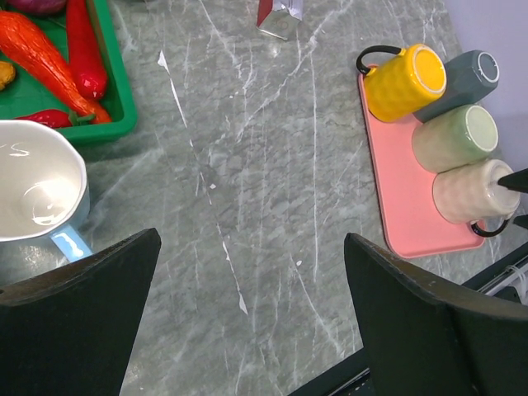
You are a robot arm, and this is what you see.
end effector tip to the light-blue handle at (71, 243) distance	14.8 centimetres.
